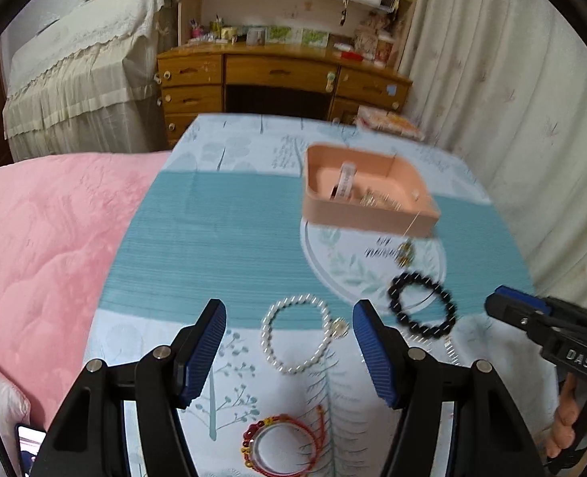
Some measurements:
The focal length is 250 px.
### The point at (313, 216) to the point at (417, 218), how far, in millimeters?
134 millimeters or so.

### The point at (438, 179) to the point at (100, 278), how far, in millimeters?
677 millimeters or so.

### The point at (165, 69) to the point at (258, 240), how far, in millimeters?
1121 millimeters or so.

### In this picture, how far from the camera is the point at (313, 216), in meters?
The depth is 0.294 meters.

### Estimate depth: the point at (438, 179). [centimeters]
I'd estimate 43.2 centimeters.

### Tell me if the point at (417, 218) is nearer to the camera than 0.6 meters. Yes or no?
Yes.

